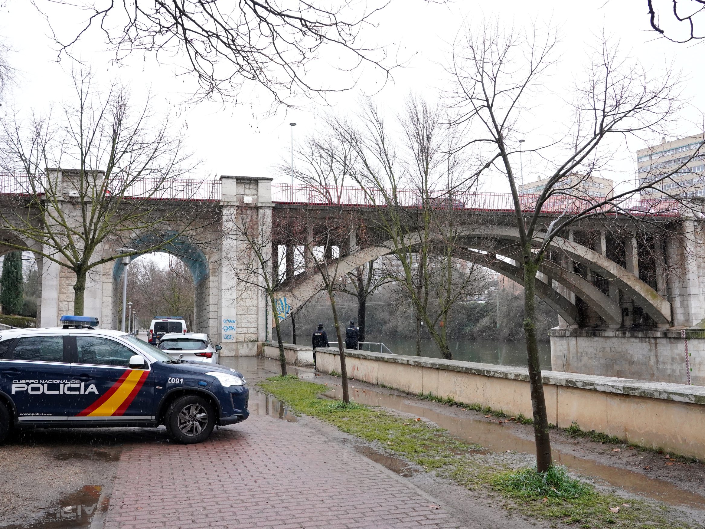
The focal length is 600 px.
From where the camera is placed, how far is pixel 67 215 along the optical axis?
22.3 metres

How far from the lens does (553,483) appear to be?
5.55 meters

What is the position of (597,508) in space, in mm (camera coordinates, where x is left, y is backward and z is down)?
(-2022, -5081, 2013)

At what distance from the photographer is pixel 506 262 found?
115 ft

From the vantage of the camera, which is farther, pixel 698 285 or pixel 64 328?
pixel 698 285

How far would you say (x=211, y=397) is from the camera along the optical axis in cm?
818

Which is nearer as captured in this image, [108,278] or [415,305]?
[415,305]

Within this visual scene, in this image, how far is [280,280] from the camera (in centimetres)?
2402

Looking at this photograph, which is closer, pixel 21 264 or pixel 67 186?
pixel 67 186

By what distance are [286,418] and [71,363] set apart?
3908 millimetres

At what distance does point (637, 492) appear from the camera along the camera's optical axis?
5669 millimetres

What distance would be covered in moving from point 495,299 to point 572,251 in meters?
41.7

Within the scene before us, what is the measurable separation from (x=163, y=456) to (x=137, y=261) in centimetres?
5815

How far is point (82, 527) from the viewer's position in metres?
4.67

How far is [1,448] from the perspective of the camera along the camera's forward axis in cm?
749

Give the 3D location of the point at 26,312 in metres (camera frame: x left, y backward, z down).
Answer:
(30.89, -56.07, 4.51)

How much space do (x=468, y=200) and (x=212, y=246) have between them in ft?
38.7

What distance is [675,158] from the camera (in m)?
6.82

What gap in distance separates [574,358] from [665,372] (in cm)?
690

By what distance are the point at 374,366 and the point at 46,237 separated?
1233cm

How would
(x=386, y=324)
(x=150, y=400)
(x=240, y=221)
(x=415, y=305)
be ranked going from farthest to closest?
(x=386, y=324)
(x=240, y=221)
(x=415, y=305)
(x=150, y=400)

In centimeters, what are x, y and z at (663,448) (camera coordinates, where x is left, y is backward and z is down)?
(-355, -704, 209)

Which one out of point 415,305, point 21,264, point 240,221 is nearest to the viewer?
point 415,305
